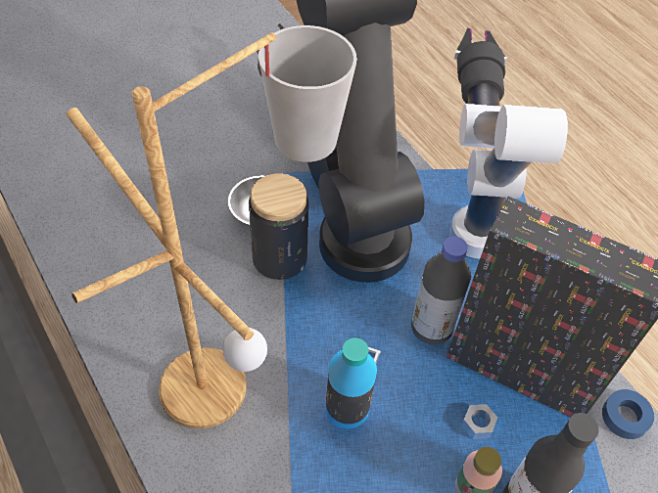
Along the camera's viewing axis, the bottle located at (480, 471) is 850 mm out.
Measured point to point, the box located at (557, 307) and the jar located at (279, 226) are 371 mm apart.
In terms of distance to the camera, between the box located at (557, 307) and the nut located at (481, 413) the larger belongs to the nut.
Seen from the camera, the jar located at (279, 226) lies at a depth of 992 mm.
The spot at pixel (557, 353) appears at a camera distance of 898 mm.
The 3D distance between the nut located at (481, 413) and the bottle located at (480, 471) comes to 131 mm.
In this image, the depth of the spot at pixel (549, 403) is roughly 985 mm.
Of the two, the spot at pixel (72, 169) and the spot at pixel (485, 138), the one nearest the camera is the spot at pixel (485, 138).
